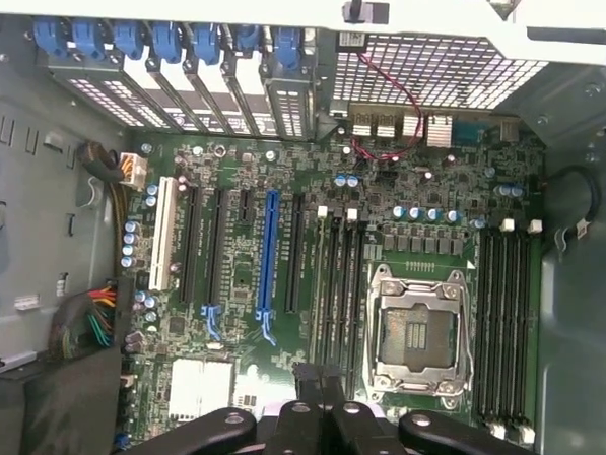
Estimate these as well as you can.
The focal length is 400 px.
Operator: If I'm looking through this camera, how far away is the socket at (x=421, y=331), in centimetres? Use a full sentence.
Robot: From the viewpoint of this photo, the socket at (x=421, y=331) is 29.8 centimetres away.
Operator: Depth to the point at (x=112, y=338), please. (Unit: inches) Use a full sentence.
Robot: The point at (x=112, y=338) lies at roughly 11.2 inches from the camera.
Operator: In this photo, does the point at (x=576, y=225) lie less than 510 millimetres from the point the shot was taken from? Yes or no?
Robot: yes
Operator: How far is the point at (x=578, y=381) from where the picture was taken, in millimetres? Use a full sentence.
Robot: The z-distance from the camera to the point at (x=578, y=381) is 256 millimetres.
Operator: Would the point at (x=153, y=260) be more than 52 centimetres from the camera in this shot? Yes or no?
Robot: no
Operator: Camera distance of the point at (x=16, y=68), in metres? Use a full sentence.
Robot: From the viewpoint of this photo, the point at (x=16, y=68) is 0.199 metres away.
